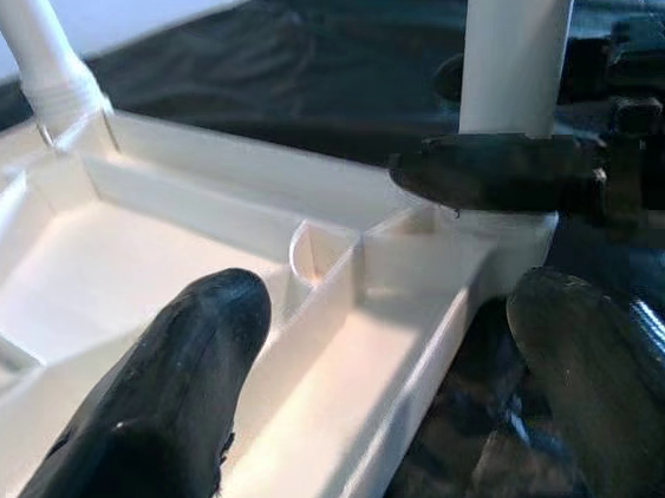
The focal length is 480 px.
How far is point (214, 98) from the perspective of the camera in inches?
16.53

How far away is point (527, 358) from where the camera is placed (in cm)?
9.8

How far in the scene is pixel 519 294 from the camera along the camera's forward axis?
0.098 meters

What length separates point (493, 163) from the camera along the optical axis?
15.7 cm

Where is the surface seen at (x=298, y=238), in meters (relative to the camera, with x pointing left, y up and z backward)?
(0.015, 0.005, -0.220)

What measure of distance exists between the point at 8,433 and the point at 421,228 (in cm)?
17.1

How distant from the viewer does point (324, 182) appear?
258 mm

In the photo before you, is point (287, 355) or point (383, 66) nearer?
point (287, 355)

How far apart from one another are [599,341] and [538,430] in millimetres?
113

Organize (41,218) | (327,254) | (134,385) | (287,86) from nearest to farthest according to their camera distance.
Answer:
(134,385), (327,254), (41,218), (287,86)

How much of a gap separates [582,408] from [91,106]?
35.4cm

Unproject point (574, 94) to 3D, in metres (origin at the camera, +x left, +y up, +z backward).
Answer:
(-0.093, 0.059, -0.179)

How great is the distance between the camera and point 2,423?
16.5cm

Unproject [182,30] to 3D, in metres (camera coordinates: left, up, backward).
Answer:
(0.194, 0.285, -0.626)

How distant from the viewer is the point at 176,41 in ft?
1.908

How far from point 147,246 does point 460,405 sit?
181 millimetres

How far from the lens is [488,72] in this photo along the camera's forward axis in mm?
166

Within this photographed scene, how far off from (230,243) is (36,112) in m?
0.183

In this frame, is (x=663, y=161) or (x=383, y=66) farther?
(x=383, y=66)

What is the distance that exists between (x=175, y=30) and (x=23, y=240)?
45.8 cm

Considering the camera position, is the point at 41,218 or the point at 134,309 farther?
the point at 41,218

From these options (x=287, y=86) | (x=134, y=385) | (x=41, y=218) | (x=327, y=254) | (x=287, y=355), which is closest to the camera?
(x=134, y=385)

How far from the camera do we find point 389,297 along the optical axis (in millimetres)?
212
